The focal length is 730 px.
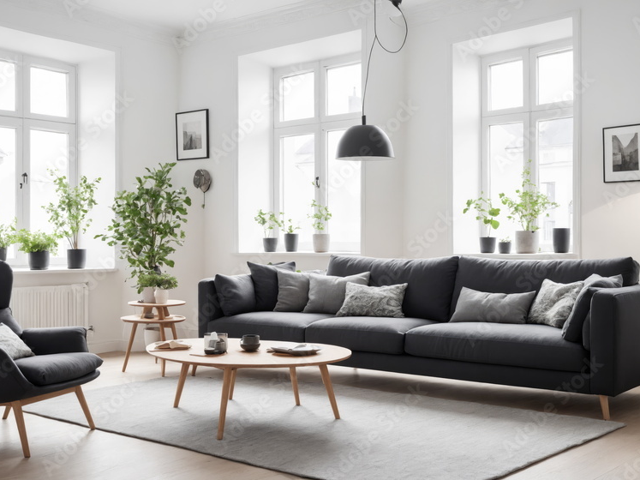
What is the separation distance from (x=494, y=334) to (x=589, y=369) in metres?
0.57

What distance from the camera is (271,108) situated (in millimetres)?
7458

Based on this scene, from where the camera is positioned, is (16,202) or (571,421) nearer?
(571,421)

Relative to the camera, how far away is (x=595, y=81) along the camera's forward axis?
17.6 feet

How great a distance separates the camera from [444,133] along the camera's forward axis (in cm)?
610

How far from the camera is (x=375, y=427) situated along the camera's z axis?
3800mm

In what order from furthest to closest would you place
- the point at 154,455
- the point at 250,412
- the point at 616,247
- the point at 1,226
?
the point at 1,226 > the point at 616,247 > the point at 250,412 > the point at 154,455

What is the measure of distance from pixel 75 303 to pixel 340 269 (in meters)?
2.54

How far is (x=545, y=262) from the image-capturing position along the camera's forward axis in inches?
193

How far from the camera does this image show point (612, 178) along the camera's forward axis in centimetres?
530

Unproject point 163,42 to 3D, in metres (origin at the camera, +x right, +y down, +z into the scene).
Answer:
(-1.57, -1.97, 7.29)

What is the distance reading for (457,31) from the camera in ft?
19.9

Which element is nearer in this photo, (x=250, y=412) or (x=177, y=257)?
(x=250, y=412)

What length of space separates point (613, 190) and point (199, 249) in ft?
12.9

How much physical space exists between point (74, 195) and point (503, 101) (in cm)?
395

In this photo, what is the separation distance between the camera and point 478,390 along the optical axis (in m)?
4.83

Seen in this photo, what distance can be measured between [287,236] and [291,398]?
2.66 m

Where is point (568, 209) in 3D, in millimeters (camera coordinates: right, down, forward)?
(1987, -243, 5893)

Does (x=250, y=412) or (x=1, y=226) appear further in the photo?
(x=1, y=226)

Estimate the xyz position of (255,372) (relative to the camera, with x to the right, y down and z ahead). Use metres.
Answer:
(-0.49, 1.01, 5.61)

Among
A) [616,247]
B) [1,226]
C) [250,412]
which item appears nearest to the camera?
[250,412]

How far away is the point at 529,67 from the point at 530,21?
1.74 ft

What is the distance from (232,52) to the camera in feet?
23.3
